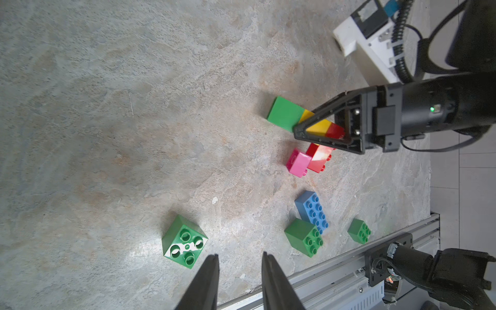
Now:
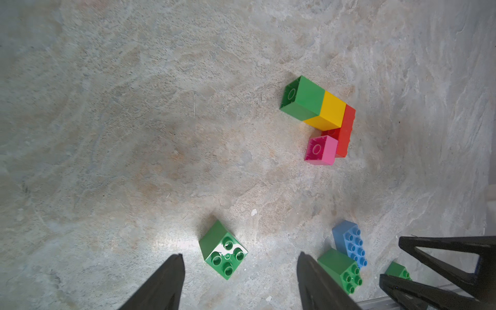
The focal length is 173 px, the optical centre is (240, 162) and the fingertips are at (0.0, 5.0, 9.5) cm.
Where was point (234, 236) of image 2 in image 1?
[197, 226]
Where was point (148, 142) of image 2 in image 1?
[85, 150]
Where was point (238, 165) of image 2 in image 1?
[191, 158]
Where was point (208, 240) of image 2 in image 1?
[170, 235]
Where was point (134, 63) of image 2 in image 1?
[50, 68]
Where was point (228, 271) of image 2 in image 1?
[190, 260]
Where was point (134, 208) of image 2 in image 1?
[84, 220]
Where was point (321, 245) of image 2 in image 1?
[286, 217]
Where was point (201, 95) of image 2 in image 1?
[137, 92]
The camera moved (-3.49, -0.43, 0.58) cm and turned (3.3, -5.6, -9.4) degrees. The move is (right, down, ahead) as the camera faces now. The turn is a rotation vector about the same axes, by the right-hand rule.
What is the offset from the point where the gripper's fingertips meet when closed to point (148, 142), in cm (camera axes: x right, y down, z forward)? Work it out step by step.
In image 1: (85, 150)
Lens distortion: small
With the camera's turn undone = (85, 150) rotated by (-3.3, 5.6, 9.4) degrees = (117, 139)
Parallax in x = 117 - 148 = -31 px
Pixels from centre = 117 - 240 = -123 px
Depth = (focal length * move right - pixels from centre * move ahead) / parallax = (173 * (-3.49) - (-123) * 0.58) / (-31) = (-603.77 - (-71.34)) / (-31) = -532.43 / (-31) = 17.2 cm
Right of the camera = (x - centre x) * depth / focal length = (148 - 240) * 17.2 / 173 = -9.1 cm
Down from the camera = (y - centre y) * depth / focal length = (142 - 162) * 17.2 / 173 = -2.0 cm
Offset = (right, down, depth) - fingertips = (-9.1, -2.0, 17.2) - (0.0, 5.0, 9.5) = (-9.1, -7.0, 7.7) cm
Between the fingers? no
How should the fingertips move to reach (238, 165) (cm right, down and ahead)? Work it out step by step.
In image 1: (191, 158)
Lens distortion: small
With the camera's turn undone = (191, 158) rotated by (-3.3, 5.6, 9.4) degrees = (209, 162)
Parallax in x = 209 - 238 = -29 px
Pixels from centre = 209 - 240 = -31 px
Depth = (focal length * move right - pixels from centre * move ahead) / parallax = (173 * (-3.49) - (-31) * 0.58) / (-29) = (-603.77 - (-17.98)) / (-29) = -585.79 / (-29) = 20.2 cm
Right of the camera = (x - centre x) * depth / focal length = (238 - 240) * 20.2 / 173 = -0.2 cm
Down from the camera = (y - centre y) * depth / focal length = (165 - 162) * 20.2 / 173 = 0.4 cm
Offset = (right, down, depth) - fingertips = (-0.2, 0.4, 20.2) - (0.0, 5.0, 9.5) = (-0.2, -4.6, 10.7) cm
Between the fingers? no
